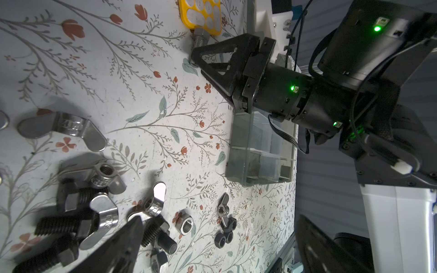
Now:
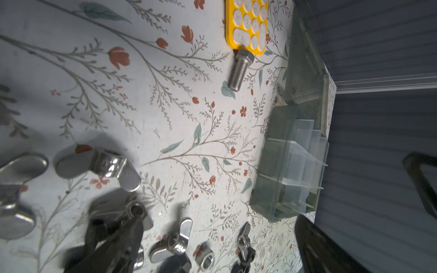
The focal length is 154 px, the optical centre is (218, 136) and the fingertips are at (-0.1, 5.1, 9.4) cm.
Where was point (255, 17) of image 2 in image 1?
[207, 0]
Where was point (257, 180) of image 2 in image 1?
[231, 153]
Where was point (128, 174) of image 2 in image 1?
[93, 135]
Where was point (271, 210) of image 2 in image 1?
[243, 175]
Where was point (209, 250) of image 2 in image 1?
[188, 216]
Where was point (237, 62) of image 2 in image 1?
[195, 40]
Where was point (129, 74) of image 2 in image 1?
[85, 45]
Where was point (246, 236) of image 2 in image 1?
[225, 204]
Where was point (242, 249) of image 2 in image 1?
[222, 217]
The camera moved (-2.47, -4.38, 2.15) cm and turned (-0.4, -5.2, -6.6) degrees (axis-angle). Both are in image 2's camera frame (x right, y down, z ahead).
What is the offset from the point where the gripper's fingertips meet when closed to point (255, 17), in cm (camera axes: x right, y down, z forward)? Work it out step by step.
Same point in image 1: (207, 0)
Lens distortion: small, but non-square pixels can throw off triangulation
Estimated depth ≈ 22.0 cm
Right of the camera ≈ 5.3 cm
Down from the camera ≈ -16.0 cm
Offset = (right, down, depth) - fingertips = (5.3, -16.0, 22.0) - (-0.1, 5.1, 9.4) = (5.4, -21.1, 12.6) cm
Is that point where the fingertips would close? no
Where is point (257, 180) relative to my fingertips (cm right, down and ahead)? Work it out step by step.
Same point in image 1: (231, 153)
Lens distortion: small
Corrected for the turn = (231, 153) rotated by (0.4, 5.2, 6.6) degrees = (243, 154)
Shift in y = 154 - 180 = -26 px
Pixels from centre = 154 - 136 = 18 px
Depth = (focal length × move down - pixels from centre × move ahead) / shift = (154 × (-4.38) - 18 × 2.15) / (-26) = (-674.52 - 38.7) / (-26) = -713.22 / (-26) = 27.4 cm
Right of the camera ≈ 7.0 cm
Down from the camera ≈ 7.3 cm
Offset = (right, down, depth) - fingertips = (7.0, 7.3, 27.4) - (-0.1, 5.1, 9.4) = (7.1, 2.2, 18.0) cm
Is that point where the fingertips would close? no
